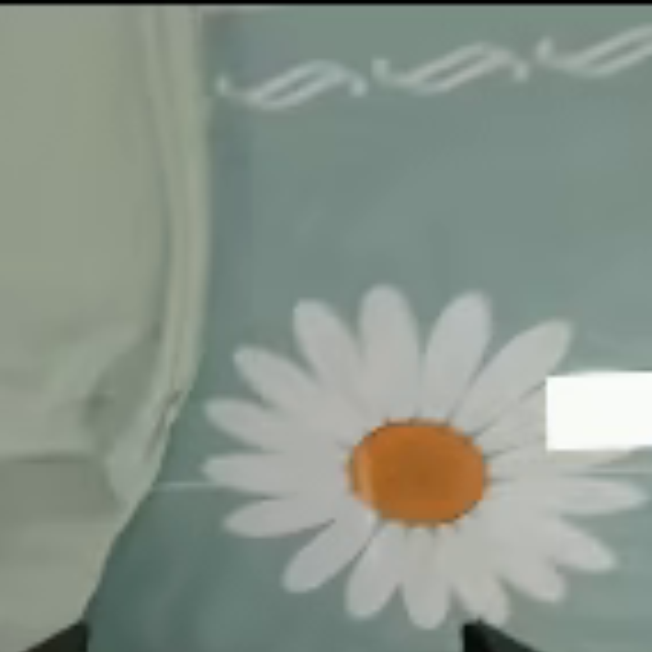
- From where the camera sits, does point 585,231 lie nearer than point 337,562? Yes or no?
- Yes
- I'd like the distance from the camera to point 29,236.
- 10.7 in
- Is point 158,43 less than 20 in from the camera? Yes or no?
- Yes
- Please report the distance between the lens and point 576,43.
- 9.7 in
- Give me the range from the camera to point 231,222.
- 10.6 in
